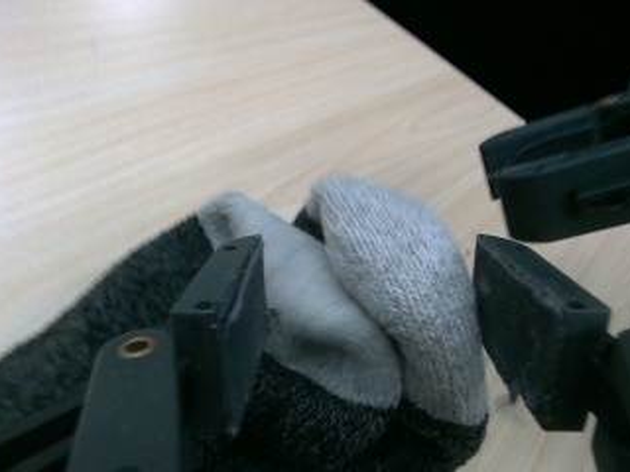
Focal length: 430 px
Question: Which is at less depth: the spot at (544, 266) or the spot at (388, 447)? Format: JSON
Answer: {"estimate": "spot at (544, 266)"}

Question: Assess if the socks @ (351, 295) is at a larger distance from the camera than the spot at (603, 284). Format: JSON
Answer: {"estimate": false}

Question: If you measured from the camera, would the spot at (434, 95) or the spot at (52, 187) be closer? Format: JSON
Answer: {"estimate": "spot at (52, 187)"}

Question: Quick one: depth of the spot at (71, 107)? Report lengths in mm. Format: JSON
Answer: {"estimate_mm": 242}

Question: the depth at the spot at (566, 333)? Report lengths in mm. Format: JSON
Answer: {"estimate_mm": 67}

Question: How far is it from the spot at (434, 95) over to the socks @ (351, 295)? Report lengths in mm. Format: JSON
Answer: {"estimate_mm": 294}

Question: What's the as-the-crow-flies distance from the spot at (566, 333) to the spot at (544, 266)? Report lengths in mm. Format: JSON
Answer: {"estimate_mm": 19}

